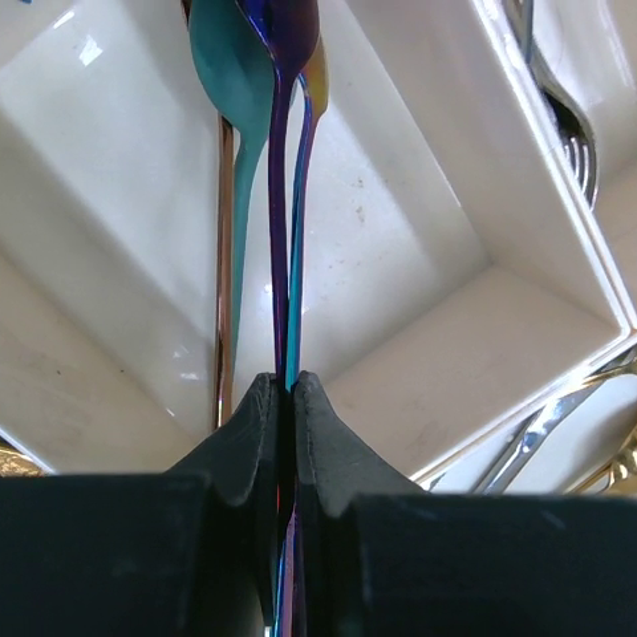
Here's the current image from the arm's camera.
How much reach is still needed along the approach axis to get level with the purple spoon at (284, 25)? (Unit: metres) ~0.045 metres
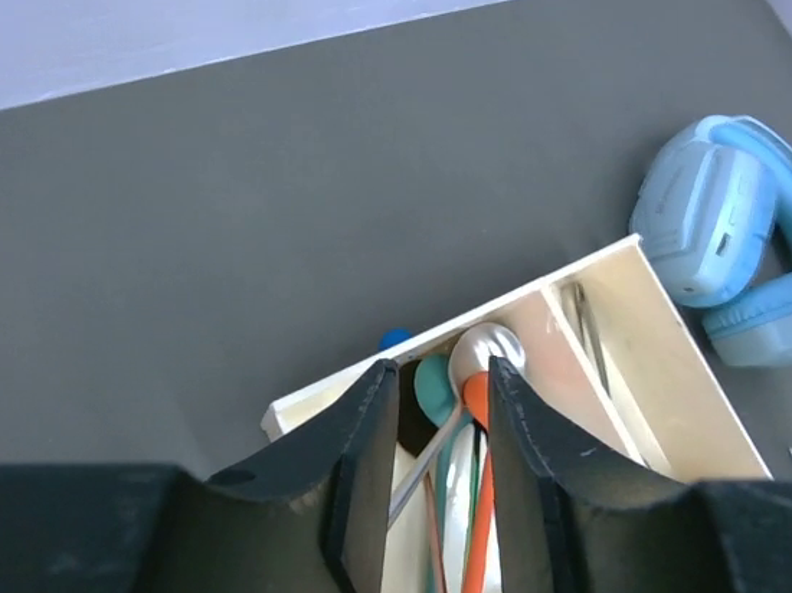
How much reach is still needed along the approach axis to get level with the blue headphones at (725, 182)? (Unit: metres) ~0.206 metres
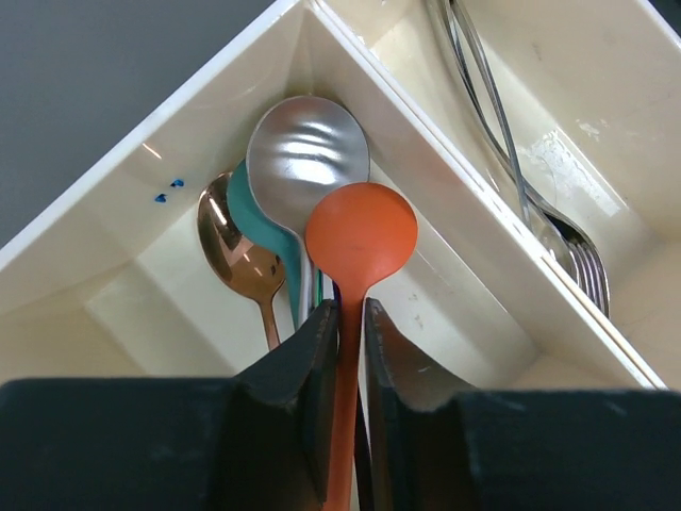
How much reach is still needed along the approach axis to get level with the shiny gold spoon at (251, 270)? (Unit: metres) ~0.027 metres
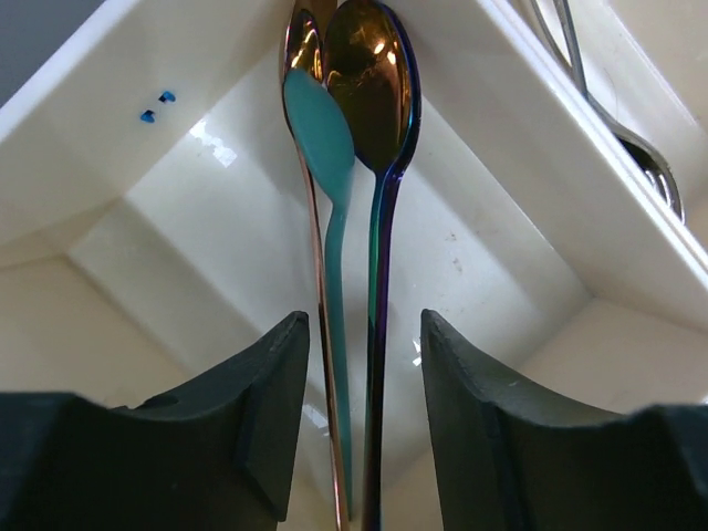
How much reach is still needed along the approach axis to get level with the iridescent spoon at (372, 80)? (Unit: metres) ~0.037 metres
